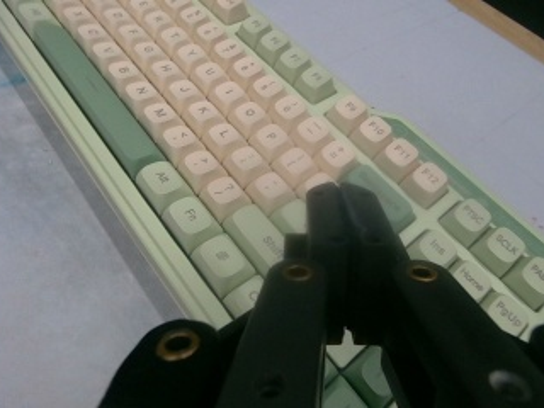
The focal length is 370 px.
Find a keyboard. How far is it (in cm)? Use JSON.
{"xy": [211, 123], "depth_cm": 18.7}
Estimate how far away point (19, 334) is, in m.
0.144
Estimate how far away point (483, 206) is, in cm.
18.4
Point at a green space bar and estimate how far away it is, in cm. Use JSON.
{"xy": [123, 135], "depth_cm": 17.4}
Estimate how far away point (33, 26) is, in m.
0.205
